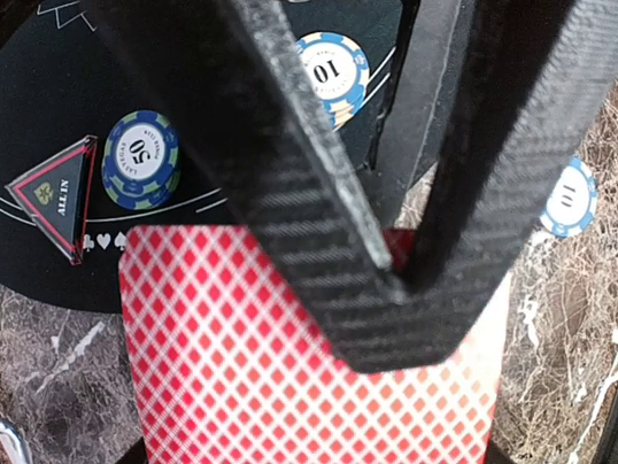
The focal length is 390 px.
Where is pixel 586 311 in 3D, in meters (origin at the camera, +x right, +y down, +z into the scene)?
(0.162, 0.048, 0.188)

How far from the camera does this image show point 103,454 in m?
0.204

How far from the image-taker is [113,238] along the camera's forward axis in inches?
7.50

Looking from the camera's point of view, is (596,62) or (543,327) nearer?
(596,62)

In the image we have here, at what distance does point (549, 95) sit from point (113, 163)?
7.20 inches

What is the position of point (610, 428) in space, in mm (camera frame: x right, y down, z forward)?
(208, 137, 193)

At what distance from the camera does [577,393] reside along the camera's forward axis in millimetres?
191

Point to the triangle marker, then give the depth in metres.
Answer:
(60, 196), 0.185 metres

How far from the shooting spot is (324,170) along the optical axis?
0.036 metres

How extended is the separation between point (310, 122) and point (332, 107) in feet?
0.458

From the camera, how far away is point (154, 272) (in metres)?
0.060

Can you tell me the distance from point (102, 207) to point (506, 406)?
0.250 meters

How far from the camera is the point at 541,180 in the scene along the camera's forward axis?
3.6 centimetres

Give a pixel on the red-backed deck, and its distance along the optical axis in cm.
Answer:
[290, 403], 6.0 cm

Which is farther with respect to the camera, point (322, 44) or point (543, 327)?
point (543, 327)

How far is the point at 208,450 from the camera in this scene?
6.1 centimetres

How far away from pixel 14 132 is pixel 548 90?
26.1 cm

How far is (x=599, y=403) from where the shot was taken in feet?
0.628

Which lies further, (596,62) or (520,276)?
(520,276)
